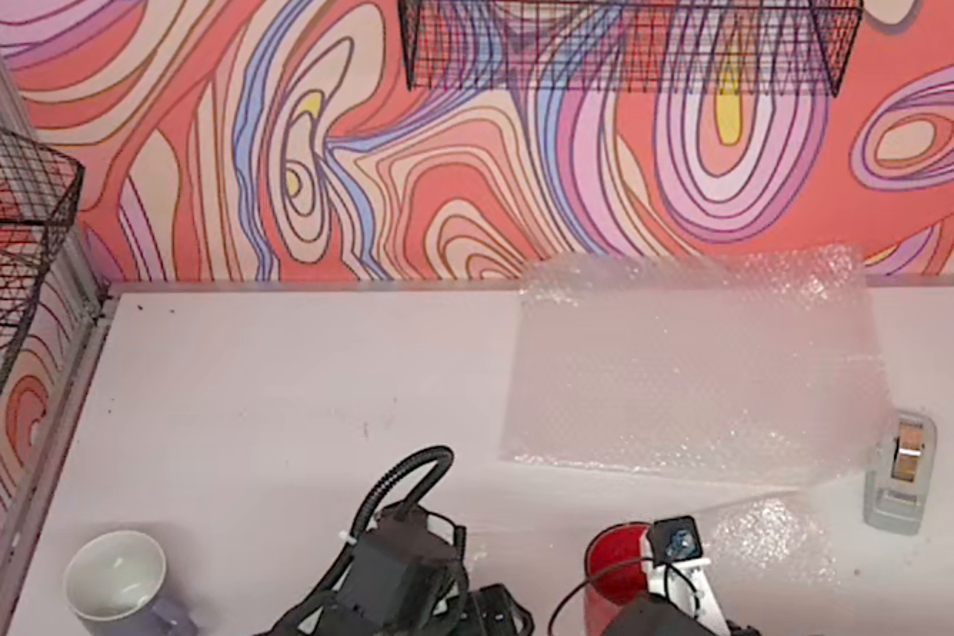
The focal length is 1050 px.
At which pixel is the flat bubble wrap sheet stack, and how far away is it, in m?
(769, 355), 1.147 m
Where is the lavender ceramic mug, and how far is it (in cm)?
(127, 612), 87.3 cm
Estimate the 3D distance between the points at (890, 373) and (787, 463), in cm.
17.5
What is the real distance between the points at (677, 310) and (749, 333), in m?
0.09
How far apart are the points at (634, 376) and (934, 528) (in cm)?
34.0
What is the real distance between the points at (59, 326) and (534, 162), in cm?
58.1
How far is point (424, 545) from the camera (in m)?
0.69
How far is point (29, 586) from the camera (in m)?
0.98
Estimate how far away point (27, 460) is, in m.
1.13
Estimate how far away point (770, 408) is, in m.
1.09
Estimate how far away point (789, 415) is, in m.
1.09
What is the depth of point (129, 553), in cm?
90.6
